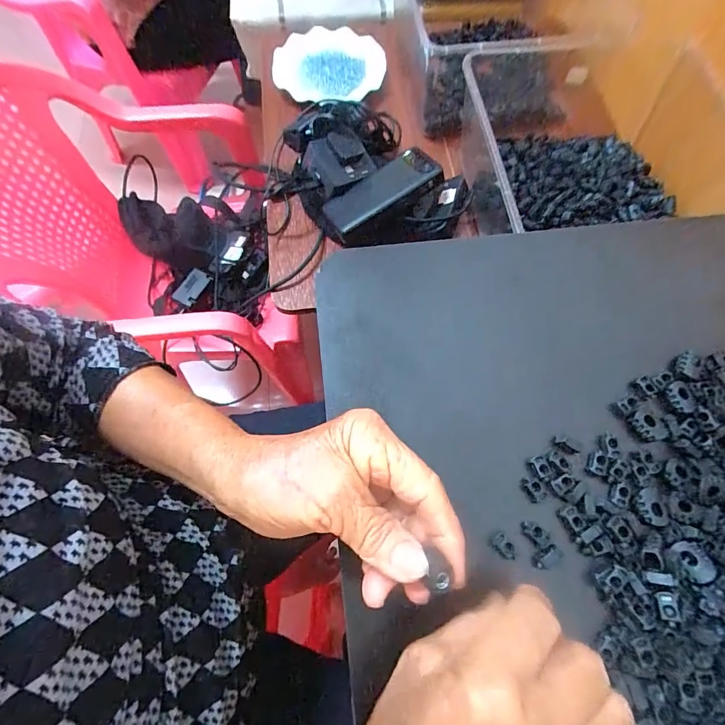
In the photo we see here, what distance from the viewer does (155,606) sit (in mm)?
244

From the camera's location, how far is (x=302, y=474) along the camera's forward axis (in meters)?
0.184

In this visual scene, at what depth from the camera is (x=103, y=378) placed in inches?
10.47

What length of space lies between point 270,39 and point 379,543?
2.988 feet

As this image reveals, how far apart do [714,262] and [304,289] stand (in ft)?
1.407

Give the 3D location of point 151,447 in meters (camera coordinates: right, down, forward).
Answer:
(-0.125, 0.050, 0.238)

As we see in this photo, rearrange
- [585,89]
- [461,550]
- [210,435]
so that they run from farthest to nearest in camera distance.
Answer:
[585,89]
[210,435]
[461,550]

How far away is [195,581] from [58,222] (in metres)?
0.683

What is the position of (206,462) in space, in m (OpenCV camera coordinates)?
(-0.079, 0.051, 0.204)

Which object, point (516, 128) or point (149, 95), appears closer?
point (516, 128)

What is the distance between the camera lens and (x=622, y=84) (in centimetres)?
62.1

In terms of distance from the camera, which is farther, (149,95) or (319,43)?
(149,95)

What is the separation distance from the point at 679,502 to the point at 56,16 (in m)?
1.487

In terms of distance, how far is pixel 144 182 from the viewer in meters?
1.375

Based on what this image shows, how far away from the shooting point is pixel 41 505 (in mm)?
192

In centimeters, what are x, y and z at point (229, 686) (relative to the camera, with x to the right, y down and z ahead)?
(-8.9, 21.6, 26.7)

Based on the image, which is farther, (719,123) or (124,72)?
(124,72)

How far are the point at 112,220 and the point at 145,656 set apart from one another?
2.495 ft

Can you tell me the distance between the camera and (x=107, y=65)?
1.036m

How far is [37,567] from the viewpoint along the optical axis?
181mm

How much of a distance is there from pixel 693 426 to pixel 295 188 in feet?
1.743

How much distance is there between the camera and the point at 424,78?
2.151 ft

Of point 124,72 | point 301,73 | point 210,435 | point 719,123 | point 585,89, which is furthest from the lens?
point 124,72
